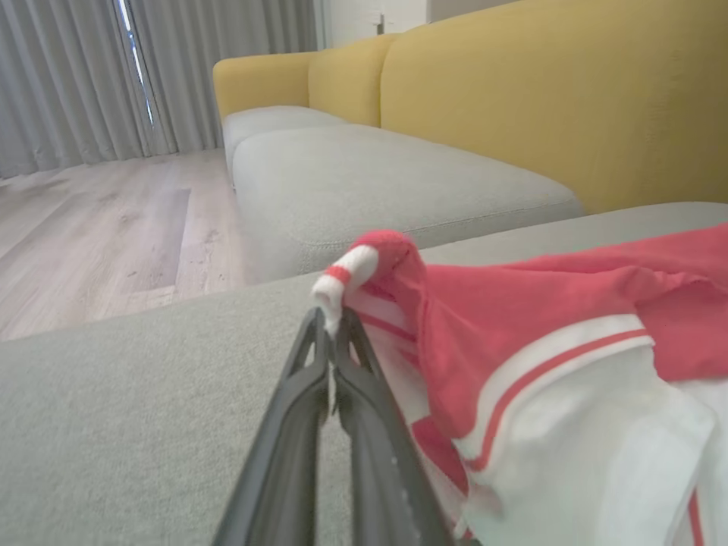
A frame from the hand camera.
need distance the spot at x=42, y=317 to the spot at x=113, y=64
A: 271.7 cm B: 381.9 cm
A
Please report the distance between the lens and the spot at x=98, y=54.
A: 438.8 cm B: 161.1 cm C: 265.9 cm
C
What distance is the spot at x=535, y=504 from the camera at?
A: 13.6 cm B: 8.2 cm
A
